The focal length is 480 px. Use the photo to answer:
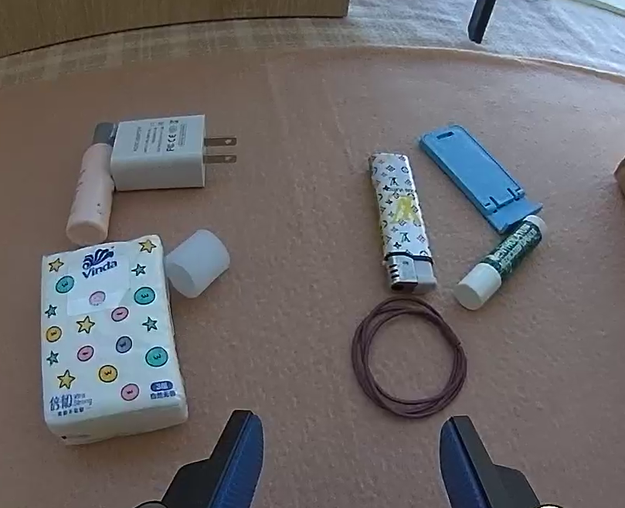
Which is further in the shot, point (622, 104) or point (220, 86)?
point (622, 104)

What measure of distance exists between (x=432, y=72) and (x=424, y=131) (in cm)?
7.0

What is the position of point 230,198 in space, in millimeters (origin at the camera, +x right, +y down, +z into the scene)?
(-41, -28, 236)

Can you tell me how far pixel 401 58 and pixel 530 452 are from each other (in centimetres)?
27.4

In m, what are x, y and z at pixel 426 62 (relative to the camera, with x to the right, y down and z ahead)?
(0.082, -0.144, 0.327)

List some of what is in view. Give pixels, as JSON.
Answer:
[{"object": "thin hair ties", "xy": [409, 357]}]

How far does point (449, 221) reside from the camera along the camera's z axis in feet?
0.804

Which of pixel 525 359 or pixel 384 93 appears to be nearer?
pixel 525 359

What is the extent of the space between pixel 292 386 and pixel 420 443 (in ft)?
0.189

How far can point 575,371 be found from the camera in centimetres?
20.4

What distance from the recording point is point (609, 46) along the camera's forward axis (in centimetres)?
43.7

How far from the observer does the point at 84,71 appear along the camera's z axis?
28.5 centimetres

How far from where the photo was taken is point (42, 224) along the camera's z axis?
0.216 meters

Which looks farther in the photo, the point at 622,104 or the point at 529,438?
the point at 622,104

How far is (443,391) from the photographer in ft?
0.629

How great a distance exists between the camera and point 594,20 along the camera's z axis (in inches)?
18.69

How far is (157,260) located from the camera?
0.599 ft

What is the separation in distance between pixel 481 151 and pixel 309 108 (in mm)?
107
